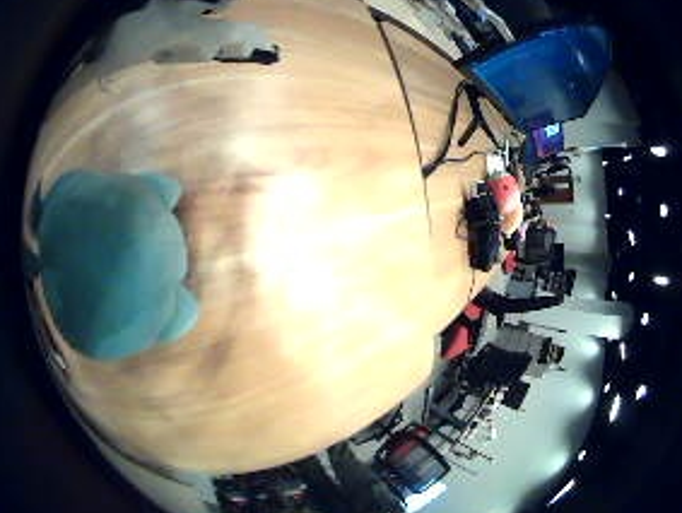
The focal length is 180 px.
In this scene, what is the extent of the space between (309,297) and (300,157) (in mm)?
125

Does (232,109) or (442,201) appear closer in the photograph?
(232,109)

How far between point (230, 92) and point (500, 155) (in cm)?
86.0

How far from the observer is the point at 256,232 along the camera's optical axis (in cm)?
13.5

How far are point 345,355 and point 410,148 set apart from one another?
26.7 cm

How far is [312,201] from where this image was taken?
152mm

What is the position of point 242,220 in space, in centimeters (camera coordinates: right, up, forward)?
(-7.7, 2.6, 12.8)

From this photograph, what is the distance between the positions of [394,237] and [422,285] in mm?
93

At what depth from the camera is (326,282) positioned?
0.171m

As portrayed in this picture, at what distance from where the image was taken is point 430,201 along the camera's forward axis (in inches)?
11.59

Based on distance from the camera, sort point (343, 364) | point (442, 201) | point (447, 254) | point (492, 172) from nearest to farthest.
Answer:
1. point (343, 364)
2. point (442, 201)
3. point (447, 254)
4. point (492, 172)

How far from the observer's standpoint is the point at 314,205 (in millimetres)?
153

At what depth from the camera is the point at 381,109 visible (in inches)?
6.64

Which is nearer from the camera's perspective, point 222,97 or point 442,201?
point 222,97

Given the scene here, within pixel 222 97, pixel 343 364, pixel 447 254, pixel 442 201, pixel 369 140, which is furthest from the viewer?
pixel 447 254

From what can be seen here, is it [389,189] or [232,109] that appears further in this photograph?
[389,189]

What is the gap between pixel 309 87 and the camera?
0.127 metres

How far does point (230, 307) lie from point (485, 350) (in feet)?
8.726

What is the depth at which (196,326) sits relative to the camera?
4.78 inches

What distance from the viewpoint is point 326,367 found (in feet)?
0.613

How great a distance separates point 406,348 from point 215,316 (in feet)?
0.806

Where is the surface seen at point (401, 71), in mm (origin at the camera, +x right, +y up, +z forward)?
(114, 353, 222)

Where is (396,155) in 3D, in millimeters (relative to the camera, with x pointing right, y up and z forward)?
(66, 119, 188)
